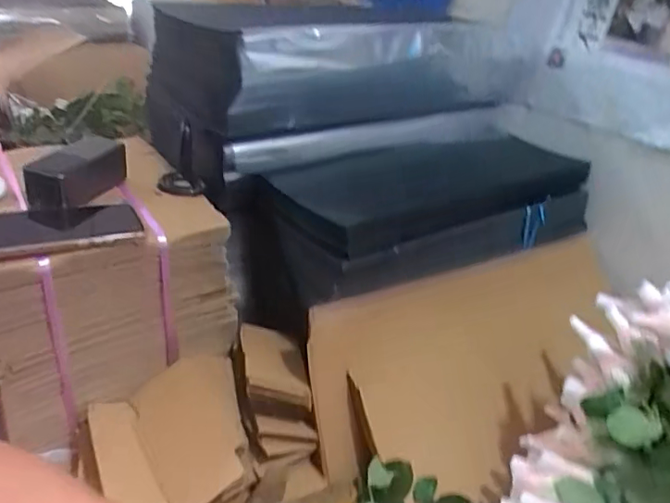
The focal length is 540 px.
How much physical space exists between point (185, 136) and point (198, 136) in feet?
0.117

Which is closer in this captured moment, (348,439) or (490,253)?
(348,439)

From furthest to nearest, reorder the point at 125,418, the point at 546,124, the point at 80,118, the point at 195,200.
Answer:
the point at 80,118, the point at 546,124, the point at 195,200, the point at 125,418

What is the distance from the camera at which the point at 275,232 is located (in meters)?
0.756

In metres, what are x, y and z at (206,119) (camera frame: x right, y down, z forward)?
(-0.172, -0.177, 0.730)

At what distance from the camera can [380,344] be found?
0.716 metres

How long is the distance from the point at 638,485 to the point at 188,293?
0.562 m

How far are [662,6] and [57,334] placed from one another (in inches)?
38.40

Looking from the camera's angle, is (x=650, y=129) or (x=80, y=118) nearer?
(x=650, y=129)

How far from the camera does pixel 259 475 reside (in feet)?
2.094

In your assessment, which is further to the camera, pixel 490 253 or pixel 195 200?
pixel 490 253

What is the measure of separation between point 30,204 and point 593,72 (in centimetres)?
90.6

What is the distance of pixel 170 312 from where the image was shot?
2.226ft

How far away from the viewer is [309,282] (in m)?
0.705

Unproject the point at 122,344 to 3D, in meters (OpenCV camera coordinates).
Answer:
(-0.262, 0.114, 0.660)

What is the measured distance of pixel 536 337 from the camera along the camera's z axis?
0.877 meters

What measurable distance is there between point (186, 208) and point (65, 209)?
15.1 centimetres

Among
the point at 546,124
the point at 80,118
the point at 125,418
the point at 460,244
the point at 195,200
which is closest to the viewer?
the point at 125,418

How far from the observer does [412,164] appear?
38.84 inches

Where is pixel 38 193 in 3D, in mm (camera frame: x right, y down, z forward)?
(-338, -66, 614)

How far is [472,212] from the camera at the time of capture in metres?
0.846

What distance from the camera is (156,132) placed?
847mm

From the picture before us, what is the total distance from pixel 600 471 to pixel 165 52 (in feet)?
2.718
